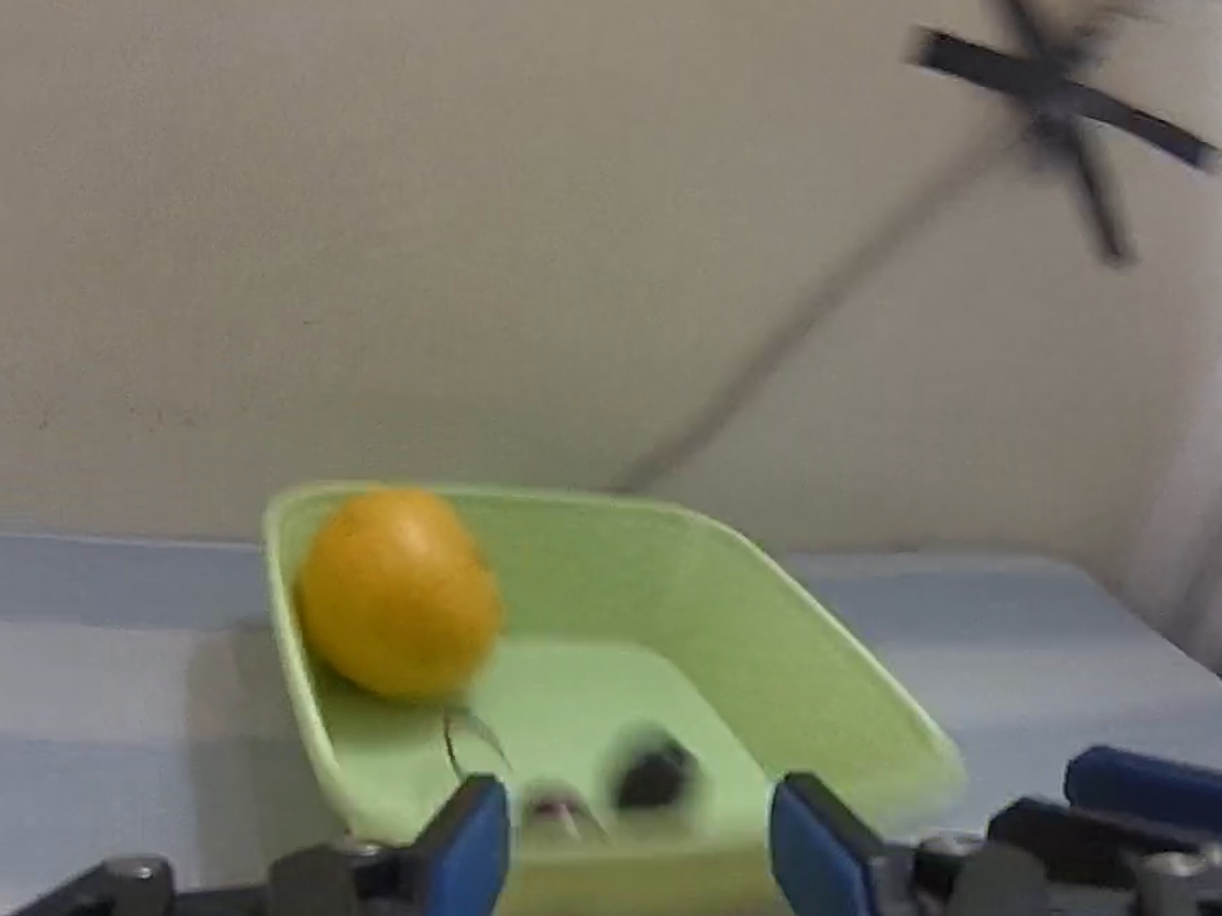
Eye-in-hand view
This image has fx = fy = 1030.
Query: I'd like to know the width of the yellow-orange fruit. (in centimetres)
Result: 6.3 cm
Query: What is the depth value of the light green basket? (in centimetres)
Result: 31.3 cm
